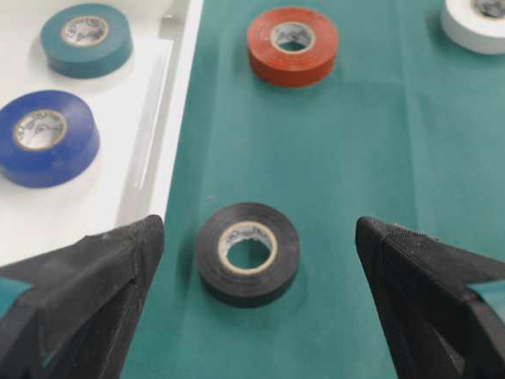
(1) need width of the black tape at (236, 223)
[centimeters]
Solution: 6.4 cm.
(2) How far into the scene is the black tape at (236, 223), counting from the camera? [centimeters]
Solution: 35.3 cm.
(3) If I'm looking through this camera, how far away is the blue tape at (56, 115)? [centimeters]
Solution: 39.6 cm.
